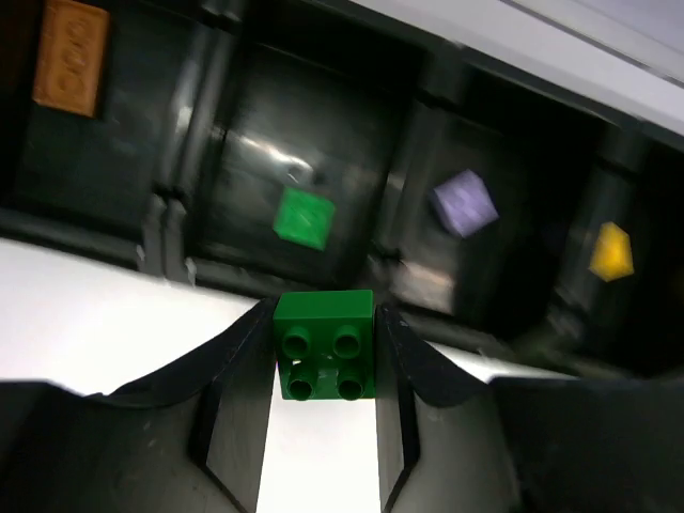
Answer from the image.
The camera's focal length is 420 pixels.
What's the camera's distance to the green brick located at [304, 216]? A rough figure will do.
That's 11in.
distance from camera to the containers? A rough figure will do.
Roughly 10in from the viewpoint.
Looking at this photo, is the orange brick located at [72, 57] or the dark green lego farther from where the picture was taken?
It's the orange brick.
